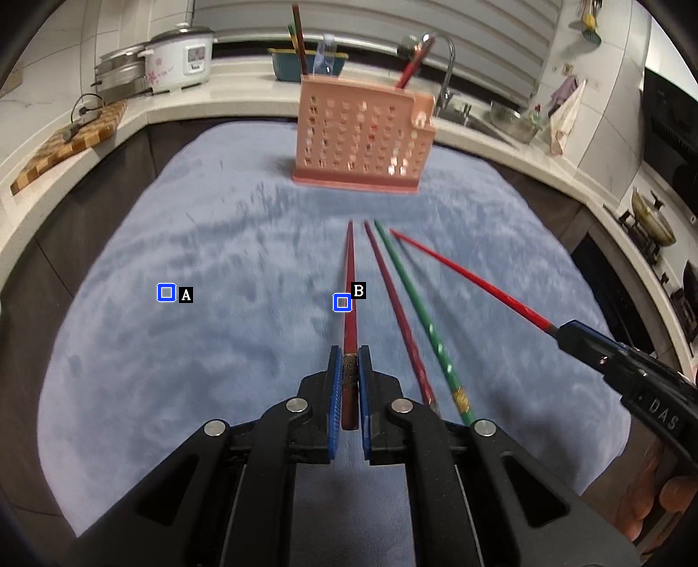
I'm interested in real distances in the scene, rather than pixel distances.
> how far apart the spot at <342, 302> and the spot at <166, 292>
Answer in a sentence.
The 3D distance between the spot at <342, 302> and the spot at <166, 292> comes to 15.4 centimeters.
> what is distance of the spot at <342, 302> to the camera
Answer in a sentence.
From the lens, the spot at <342, 302> is about 22.3 centimeters away.
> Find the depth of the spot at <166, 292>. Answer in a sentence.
The spot at <166, 292> appears at a camera distance of 19.0 centimeters.
